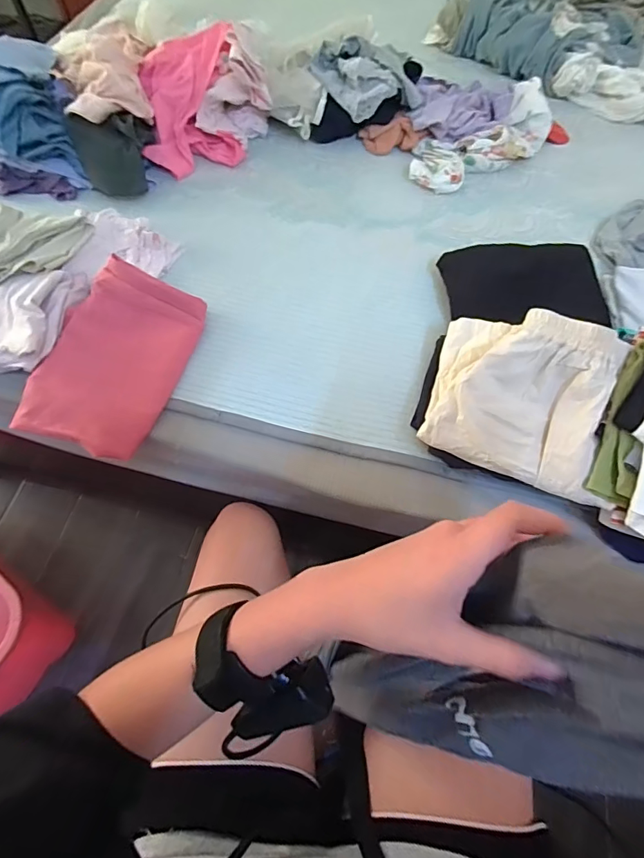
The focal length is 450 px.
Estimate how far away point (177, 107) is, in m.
0.759
